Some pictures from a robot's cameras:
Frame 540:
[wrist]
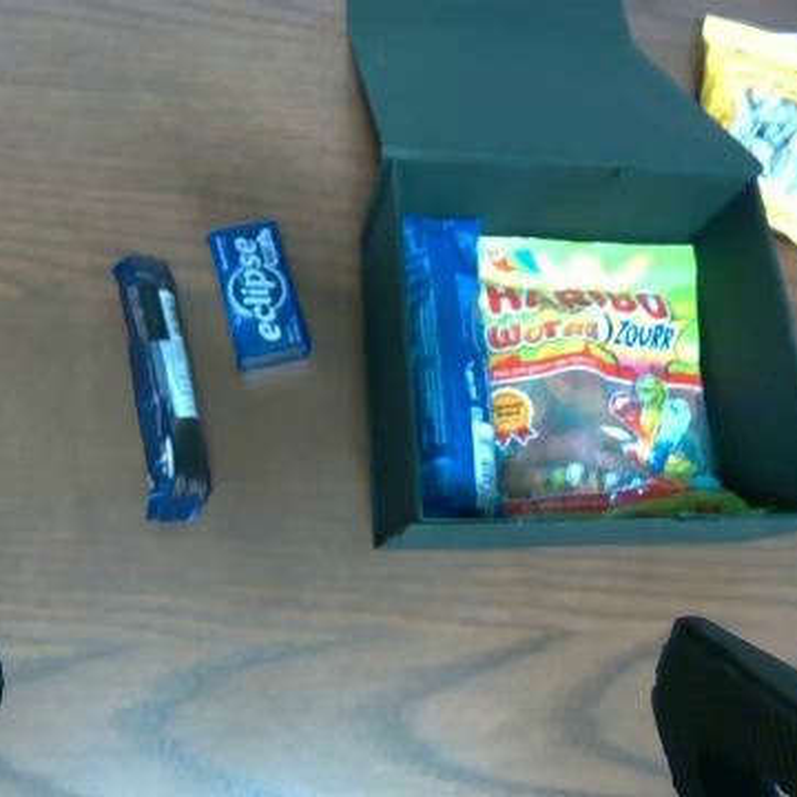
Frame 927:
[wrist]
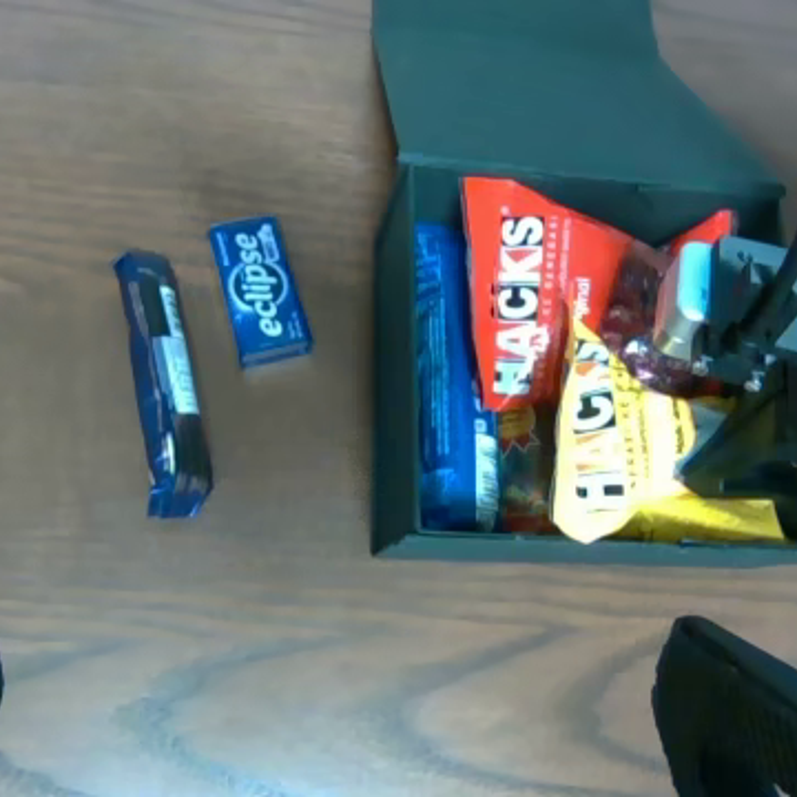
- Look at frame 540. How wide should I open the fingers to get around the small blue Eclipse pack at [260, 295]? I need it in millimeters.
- 37 millimeters
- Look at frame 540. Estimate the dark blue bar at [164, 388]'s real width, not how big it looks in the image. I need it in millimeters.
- 28 millimeters
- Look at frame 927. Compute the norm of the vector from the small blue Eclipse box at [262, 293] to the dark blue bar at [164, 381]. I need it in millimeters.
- 71 millimeters
